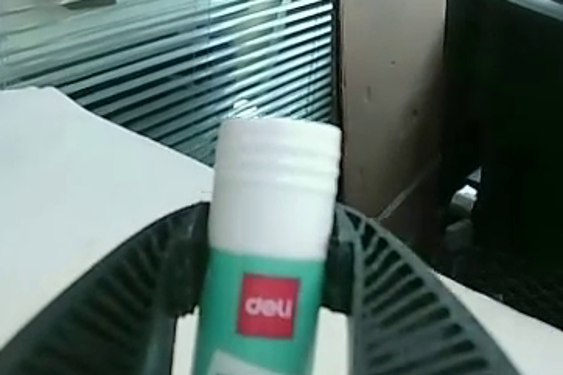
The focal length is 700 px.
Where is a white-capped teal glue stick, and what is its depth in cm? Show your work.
Pixel: (277, 164)
Opposite edges: (200, 301), (318, 314)
Size in pixels = √((318 − 200)² + (314 − 301)²) = 119 px
Real size ≈ 2.1 cm
Depth = focal length × real size / size in pixels = 700 × 2.1 / 119 = 12.4 cm
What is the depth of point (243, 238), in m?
0.12
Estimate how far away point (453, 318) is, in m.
0.10
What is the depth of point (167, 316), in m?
0.10
